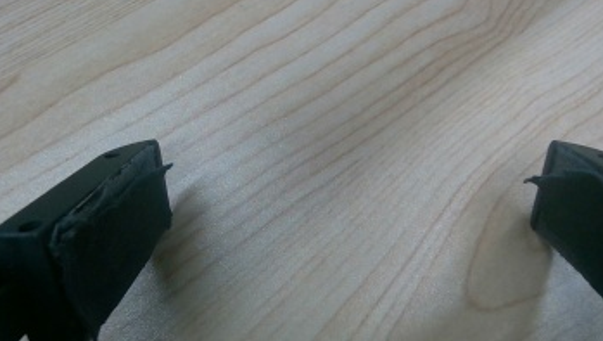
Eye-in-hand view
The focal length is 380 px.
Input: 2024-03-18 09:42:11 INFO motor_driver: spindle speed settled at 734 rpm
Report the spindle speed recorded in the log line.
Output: The spindle speed was recorded as 734 rpm.
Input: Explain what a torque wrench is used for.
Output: A torque wrench is used to tighten a bolt or nut to a specific torque.
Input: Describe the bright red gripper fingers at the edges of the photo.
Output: The gripper fingers are not bright red; they are dark, nearly black.
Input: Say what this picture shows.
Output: Two dark gripper fingers are held open over a bare, light surface with a wood-grain pattern.
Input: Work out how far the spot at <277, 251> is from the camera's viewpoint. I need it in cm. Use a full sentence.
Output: The range from the camera to the spot at <277, 251> is 10 cm.
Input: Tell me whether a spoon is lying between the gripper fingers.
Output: No, there is no spoon.
